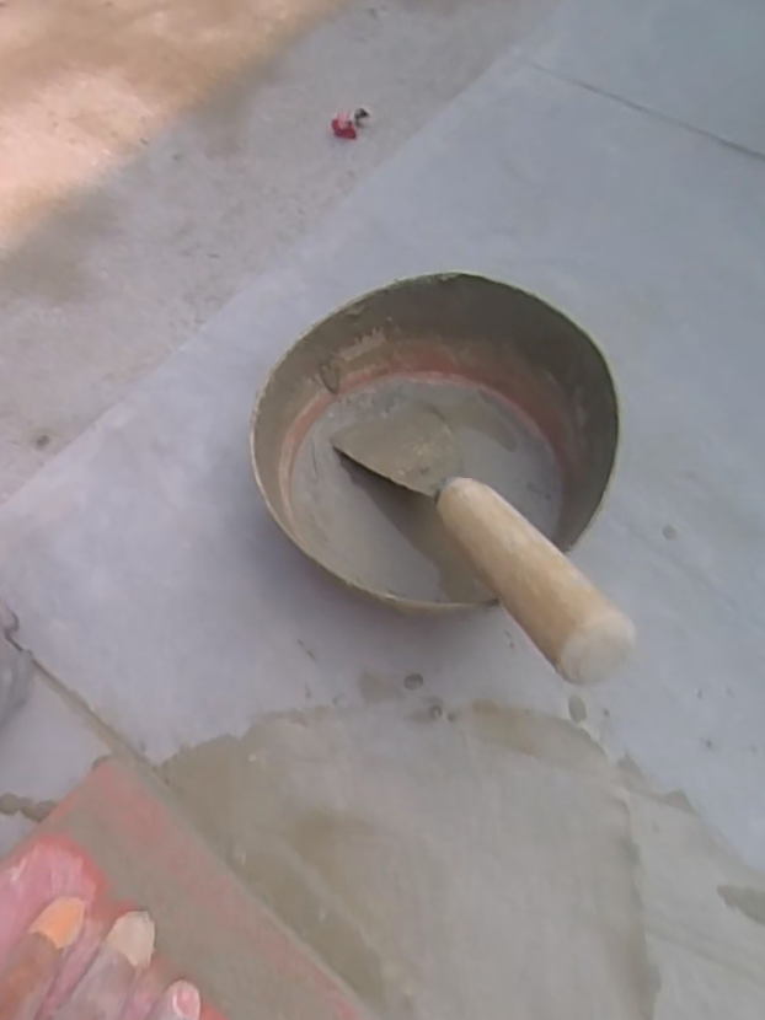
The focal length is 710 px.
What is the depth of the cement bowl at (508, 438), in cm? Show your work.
Edges: (250, 443), (618, 443)
Real size: about 20.5 cm
Apparent size = 618 - 250 = 368 px
Distance = focal length * real size / apparent size = 710 * 20.5 / 368 = 39.6 cm
